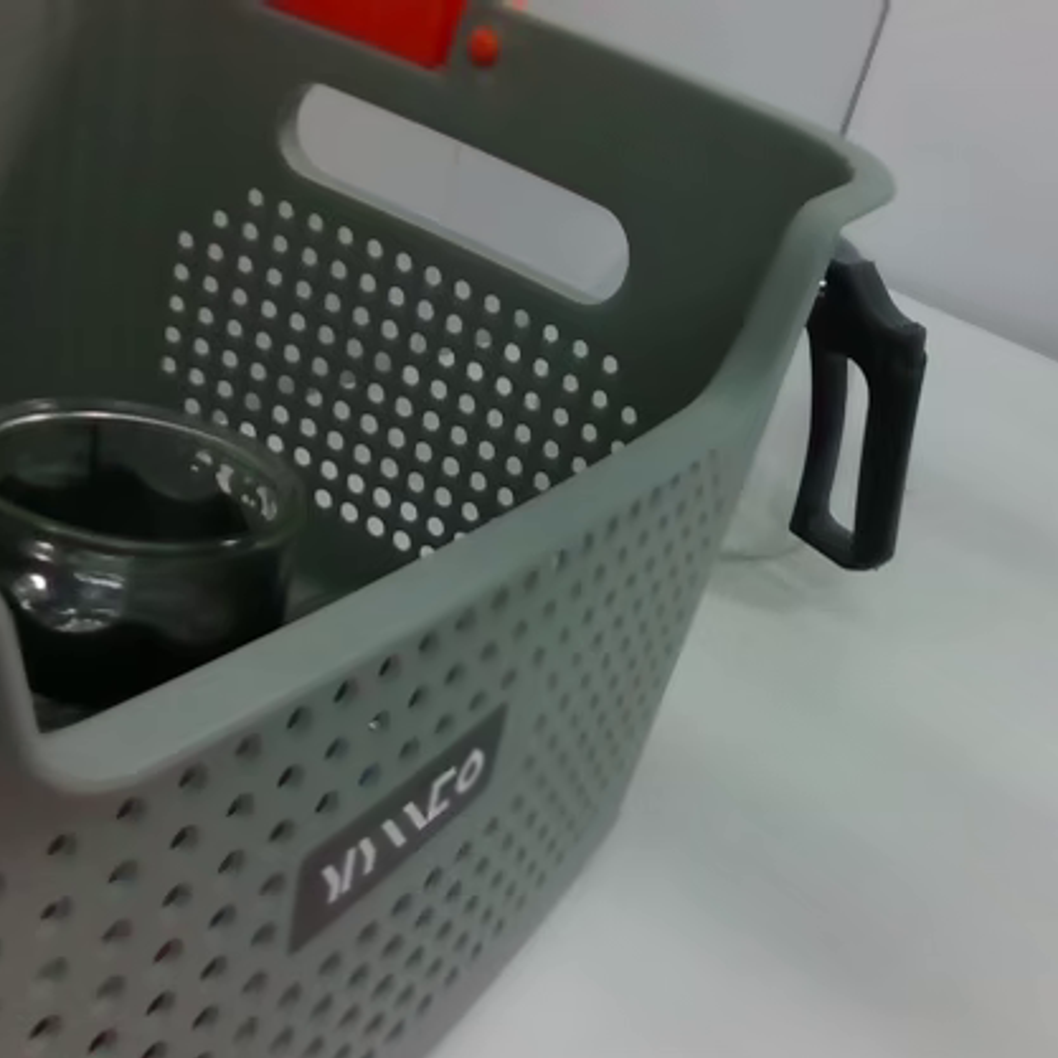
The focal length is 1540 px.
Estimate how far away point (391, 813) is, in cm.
25.1
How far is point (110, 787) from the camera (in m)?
0.174
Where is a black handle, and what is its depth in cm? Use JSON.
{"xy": [858, 323], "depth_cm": 53.9}
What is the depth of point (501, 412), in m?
0.436
